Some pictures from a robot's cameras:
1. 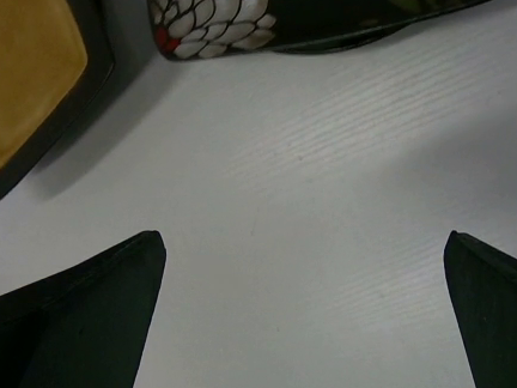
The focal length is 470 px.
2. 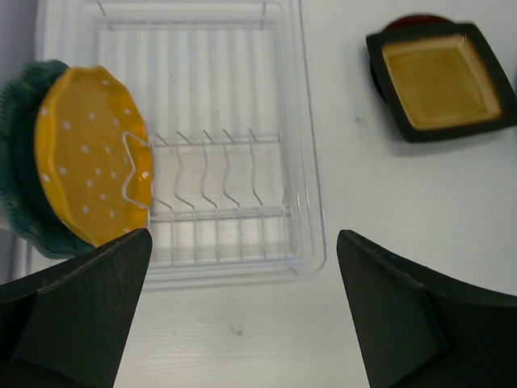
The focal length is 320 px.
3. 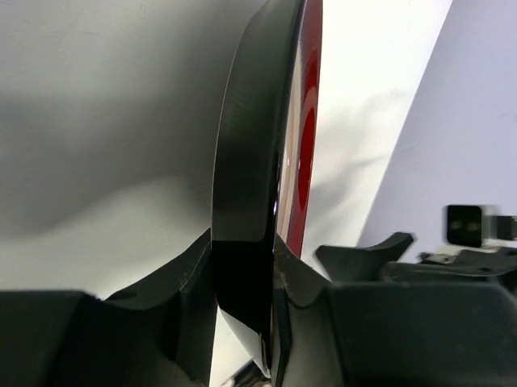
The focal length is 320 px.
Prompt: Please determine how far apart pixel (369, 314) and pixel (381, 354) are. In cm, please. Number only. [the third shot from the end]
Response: 2.7

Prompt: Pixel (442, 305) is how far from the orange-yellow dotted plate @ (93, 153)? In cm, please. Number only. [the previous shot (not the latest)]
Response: 33.8

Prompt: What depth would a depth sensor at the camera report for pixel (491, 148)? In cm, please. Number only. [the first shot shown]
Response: 23.8

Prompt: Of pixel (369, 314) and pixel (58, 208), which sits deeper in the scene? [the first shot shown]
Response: pixel (58, 208)

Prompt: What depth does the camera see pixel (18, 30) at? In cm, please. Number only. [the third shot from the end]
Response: 34.8

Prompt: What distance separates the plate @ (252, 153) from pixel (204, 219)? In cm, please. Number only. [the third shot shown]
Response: 12.7

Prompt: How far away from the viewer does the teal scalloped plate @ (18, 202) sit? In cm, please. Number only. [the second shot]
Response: 25.5

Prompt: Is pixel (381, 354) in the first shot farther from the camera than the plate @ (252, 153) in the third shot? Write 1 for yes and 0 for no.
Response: 1

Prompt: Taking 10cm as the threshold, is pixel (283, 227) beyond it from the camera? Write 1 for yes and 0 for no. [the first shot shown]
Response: 1

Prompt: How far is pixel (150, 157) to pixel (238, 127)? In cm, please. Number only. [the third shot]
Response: 7.8

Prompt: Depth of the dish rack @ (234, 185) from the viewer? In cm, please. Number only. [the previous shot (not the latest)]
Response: 45.3

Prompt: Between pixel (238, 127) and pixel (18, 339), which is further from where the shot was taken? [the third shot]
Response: pixel (238, 127)

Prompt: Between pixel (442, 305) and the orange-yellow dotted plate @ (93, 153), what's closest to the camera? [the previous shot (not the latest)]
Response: pixel (442, 305)

